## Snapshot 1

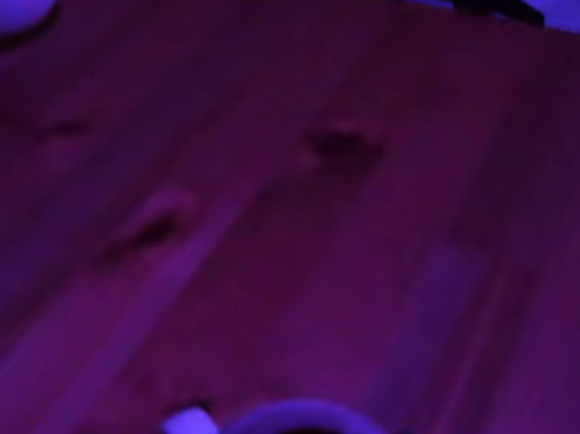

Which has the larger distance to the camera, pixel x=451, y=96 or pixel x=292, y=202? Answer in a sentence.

In this photo, of pixel x=451, y=96 and pixel x=292, y=202, the more distant one is pixel x=451, y=96.

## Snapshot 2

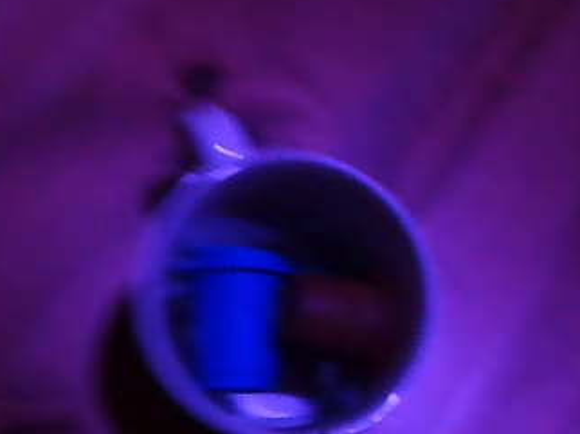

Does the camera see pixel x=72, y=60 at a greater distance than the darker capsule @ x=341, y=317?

Yes

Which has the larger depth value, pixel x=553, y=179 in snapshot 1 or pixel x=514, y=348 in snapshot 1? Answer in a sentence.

Between pixel x=553, y=179 in snapshot 1 and pixel x=514, y=348 in snapshot 1, the object deeper in the scene is pixel x=553, y=179 in snapshot 1.

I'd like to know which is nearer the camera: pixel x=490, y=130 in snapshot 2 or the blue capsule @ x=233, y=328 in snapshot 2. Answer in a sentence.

Of the two, pixel x=490, y=130 in snapshot 2 and the blue capsule @ x=233, y=328 in snapshot 2, the one nearest the camera is the blue capsule @ x=233, y=328 in snapshot 2.

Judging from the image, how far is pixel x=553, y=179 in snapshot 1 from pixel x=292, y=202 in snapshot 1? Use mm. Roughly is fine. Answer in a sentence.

The 3D distance between pixel x=553, y=179 in snapshot 1 and pixel x=292, y=202 in snapshot 1 comes to 128 mm.

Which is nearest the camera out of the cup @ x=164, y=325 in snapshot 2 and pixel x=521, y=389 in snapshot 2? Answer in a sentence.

When the cup @ x=164, y=325 in snapshot 2 and pixel x=521, y=389 in snapshot 2 are compared by distance to the camera, the closer is the cup @ x=164, y=325 in snapshot 2.

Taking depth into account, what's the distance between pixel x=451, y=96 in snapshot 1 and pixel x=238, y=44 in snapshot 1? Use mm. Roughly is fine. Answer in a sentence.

The vector from pixel x=451, y=96 in snapshot 1 to pixel x=238, y=44 in snapshot 1 has a length of 133 mm.

